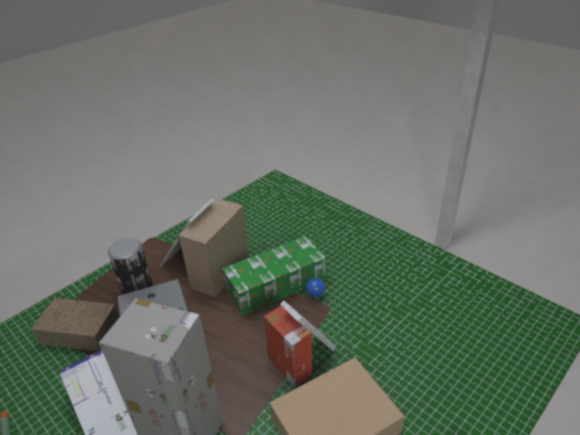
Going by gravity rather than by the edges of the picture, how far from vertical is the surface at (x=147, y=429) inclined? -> 0 degrees
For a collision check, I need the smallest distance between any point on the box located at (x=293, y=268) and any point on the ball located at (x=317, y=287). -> 0.7 centimetres
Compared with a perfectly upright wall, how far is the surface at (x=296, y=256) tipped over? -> 90 degrees
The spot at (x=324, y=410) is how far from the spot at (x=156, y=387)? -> 27.2 centimetres
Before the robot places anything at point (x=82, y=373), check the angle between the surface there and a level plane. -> 27 degrees
